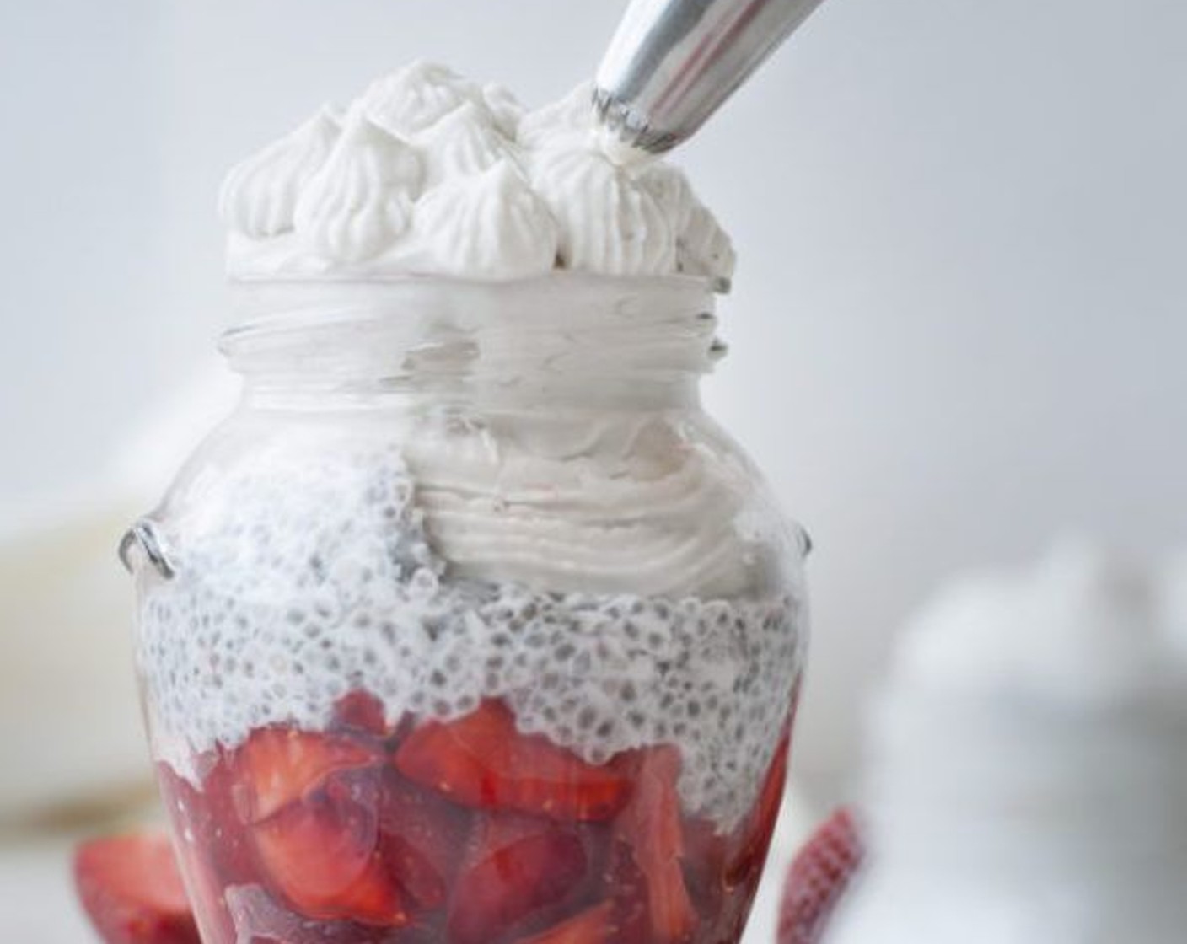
[request] What's farther from the viewpoint: the glass neck of jar at <474, 341> or the spot at <944, 158>?
[reply] The spot at <944, 158> is deeper.
[request] ok so the spot at <1170, 350> and the chia pudding layer, which one is further away from the camera in this shot
[reply] I'd go with the spot at <1170, 350>.
[request] Give the 3D distance separating the chia pudding layer at <442, 633> and the glass neck of jar at <474, 341>.
[reply] Roughly 3.6 centimetres in a straight line.
[request] Quick one: depth of the spot at <191, 505>?
[reply] I'd estimate 37.0 centimetres.
